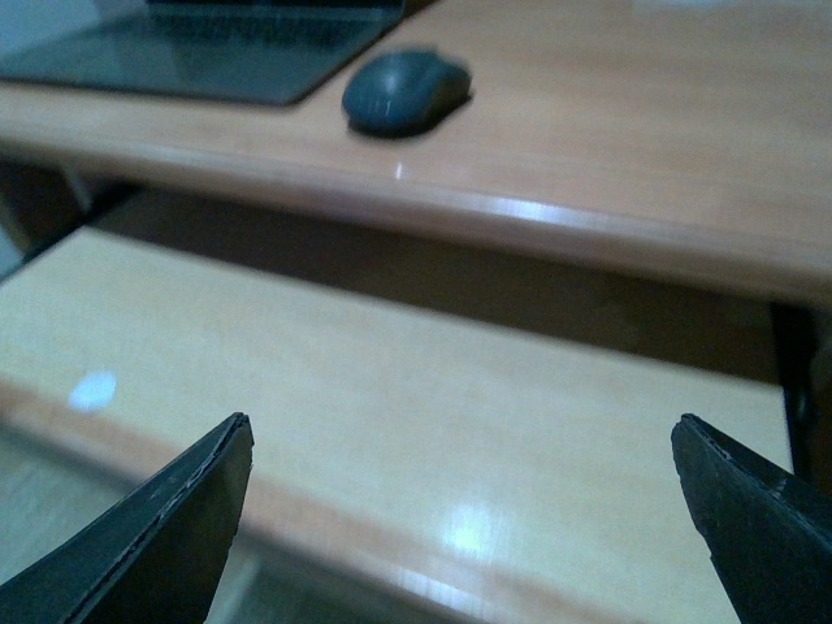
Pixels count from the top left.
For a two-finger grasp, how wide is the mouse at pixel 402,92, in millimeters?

84 mm

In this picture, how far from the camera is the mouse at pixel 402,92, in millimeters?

301 mm

